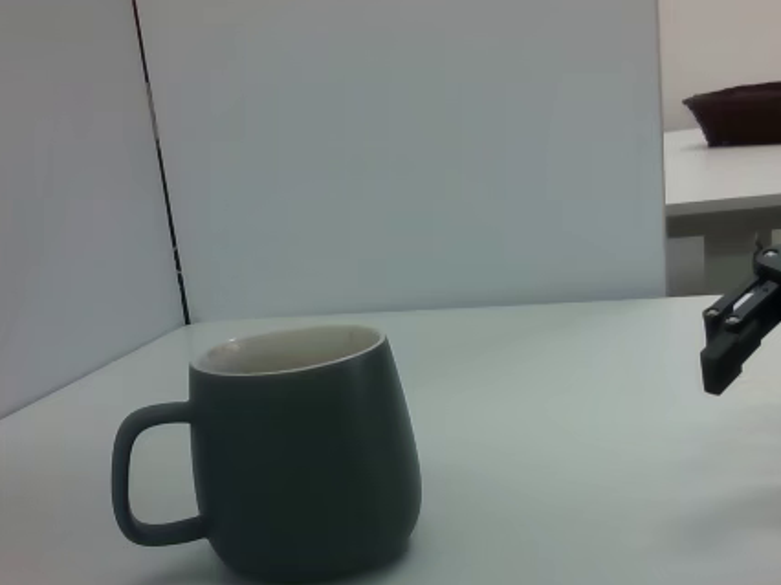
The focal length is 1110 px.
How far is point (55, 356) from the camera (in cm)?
79.9
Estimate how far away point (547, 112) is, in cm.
82.8
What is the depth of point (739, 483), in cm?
48.0
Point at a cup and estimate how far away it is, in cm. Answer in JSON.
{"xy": [297, 415], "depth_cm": 41.6}
